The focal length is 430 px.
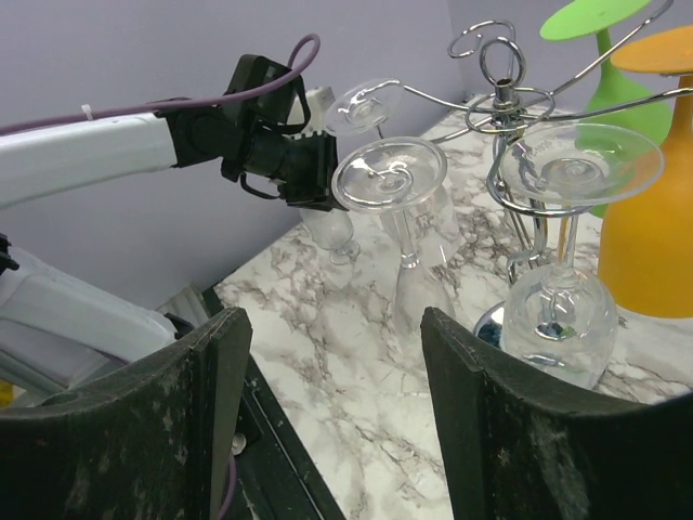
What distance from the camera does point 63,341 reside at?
74.5 centimetres

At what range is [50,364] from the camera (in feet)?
2.449

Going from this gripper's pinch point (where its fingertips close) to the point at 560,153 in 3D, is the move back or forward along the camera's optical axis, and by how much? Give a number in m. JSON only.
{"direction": "forward", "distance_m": 0.066}

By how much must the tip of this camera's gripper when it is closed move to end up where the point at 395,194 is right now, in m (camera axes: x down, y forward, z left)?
(-0.060, 0.102, -0.033)

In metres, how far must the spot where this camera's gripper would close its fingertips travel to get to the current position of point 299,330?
0.520

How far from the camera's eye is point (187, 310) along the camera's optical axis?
2.590 feet

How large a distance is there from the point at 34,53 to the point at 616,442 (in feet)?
2.413

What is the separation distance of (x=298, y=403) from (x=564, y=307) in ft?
1.330

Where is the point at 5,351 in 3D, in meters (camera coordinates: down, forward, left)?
(0.145, 0.688, 0.565)

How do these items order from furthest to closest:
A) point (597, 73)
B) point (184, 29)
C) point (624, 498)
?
point (597, 73), point (184, 29), point (624, 498)

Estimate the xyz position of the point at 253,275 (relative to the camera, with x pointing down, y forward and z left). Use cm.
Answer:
(2.4, 79.1, 17.9)

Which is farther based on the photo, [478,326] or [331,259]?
[331,259]

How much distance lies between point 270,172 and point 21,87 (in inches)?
14.75

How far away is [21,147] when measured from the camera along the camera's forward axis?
1.151 ft

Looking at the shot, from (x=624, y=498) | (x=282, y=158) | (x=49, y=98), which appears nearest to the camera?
(x=624, y=498)

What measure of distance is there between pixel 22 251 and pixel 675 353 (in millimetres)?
675

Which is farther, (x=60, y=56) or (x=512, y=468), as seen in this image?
(x=60, y=56)

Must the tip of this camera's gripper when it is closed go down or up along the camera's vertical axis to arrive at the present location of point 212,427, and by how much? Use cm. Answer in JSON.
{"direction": "down", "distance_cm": 2.3}

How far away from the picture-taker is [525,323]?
0.892 ft

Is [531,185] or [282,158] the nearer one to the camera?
[531,185]

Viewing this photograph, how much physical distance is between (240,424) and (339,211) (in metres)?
0.339

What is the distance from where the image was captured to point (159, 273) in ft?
2.600

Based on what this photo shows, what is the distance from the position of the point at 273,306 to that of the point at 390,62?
1.758ft

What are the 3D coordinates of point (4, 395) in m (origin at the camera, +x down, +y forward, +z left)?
(0.243, 0.767, 0.631)

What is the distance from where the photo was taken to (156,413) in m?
0.079

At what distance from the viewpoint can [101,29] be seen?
0.578 meters

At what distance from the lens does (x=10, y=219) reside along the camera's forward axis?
62.2 cm
